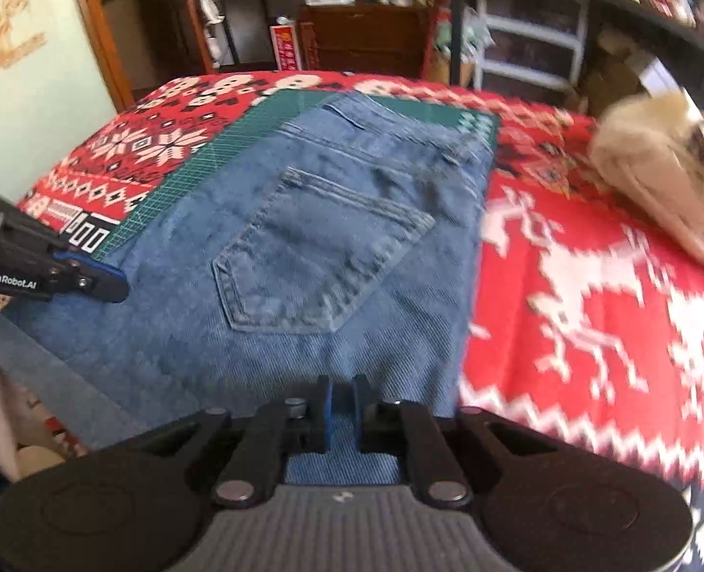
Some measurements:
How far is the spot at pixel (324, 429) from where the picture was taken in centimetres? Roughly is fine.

9 cm

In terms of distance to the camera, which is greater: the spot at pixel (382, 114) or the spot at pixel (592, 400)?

the spot at pixel (382, 114)

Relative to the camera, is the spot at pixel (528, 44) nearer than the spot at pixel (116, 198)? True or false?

false

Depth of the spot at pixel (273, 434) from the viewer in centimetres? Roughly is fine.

8 cm

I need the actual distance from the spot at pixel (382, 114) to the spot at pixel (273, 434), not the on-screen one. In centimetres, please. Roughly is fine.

32 cm

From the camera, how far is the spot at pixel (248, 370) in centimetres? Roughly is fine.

18 cm

